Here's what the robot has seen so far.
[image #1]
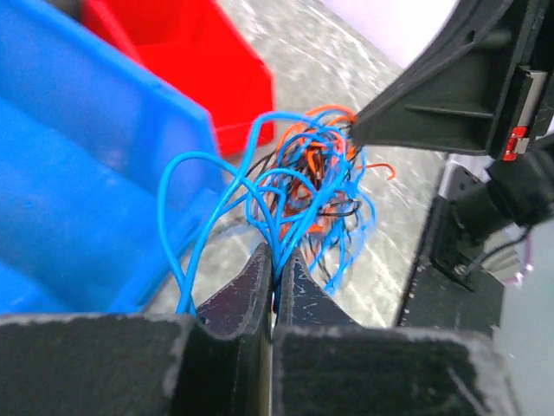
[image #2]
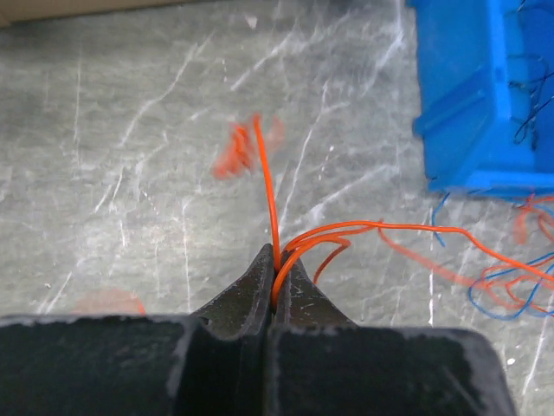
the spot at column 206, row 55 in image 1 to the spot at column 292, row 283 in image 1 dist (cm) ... 36.1
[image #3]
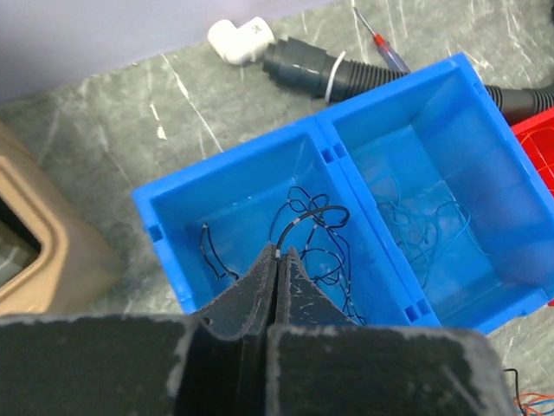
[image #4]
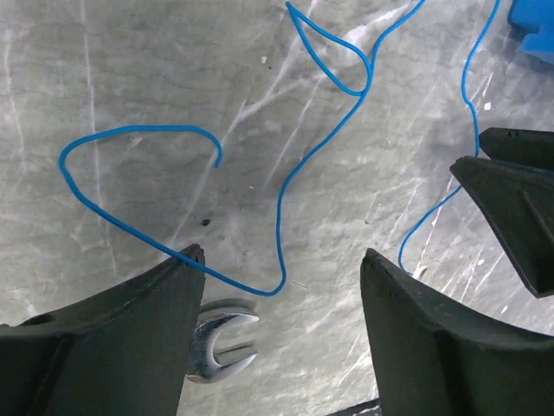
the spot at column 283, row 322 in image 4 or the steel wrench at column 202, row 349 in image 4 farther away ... spot at column 283, row 322 in image 4
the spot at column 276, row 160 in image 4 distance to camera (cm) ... 18.1
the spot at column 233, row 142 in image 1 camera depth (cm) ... 35.3
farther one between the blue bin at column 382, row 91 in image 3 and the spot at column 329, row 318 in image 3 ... blue bin at column 382, row 91 in image 3
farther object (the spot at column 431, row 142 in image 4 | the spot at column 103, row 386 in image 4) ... spot at column 431, row 142 in image 4
